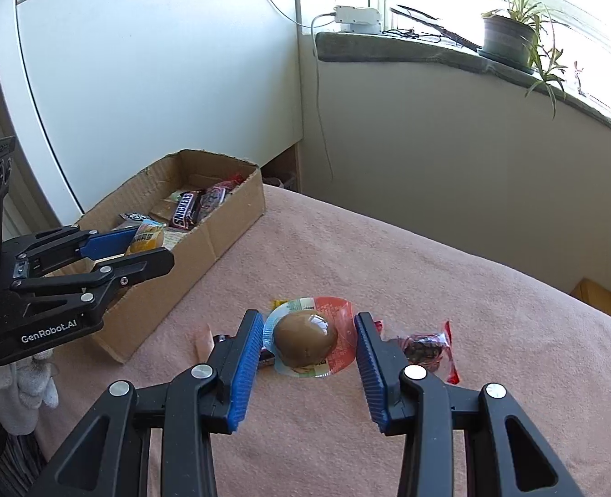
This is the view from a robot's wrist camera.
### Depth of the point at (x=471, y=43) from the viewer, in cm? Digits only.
60.1

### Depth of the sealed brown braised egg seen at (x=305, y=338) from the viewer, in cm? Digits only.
10.8

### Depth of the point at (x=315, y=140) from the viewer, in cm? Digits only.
75.9

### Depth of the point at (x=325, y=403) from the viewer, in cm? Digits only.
18.8

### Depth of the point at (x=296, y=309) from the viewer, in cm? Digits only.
12.1

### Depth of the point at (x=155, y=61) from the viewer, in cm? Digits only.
32.6

